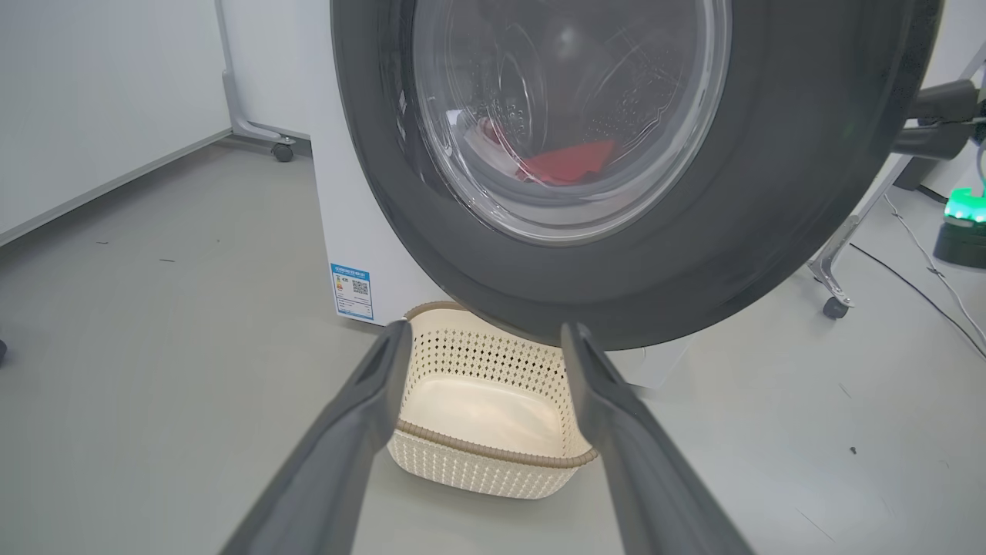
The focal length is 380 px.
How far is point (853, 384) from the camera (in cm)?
80.7
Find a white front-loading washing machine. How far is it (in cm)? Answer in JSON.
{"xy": [347, 216], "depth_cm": 54.2}
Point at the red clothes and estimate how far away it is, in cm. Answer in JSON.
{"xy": [566, 163], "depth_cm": 49.5}
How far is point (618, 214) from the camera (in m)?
0.453
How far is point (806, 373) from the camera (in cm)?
81.1
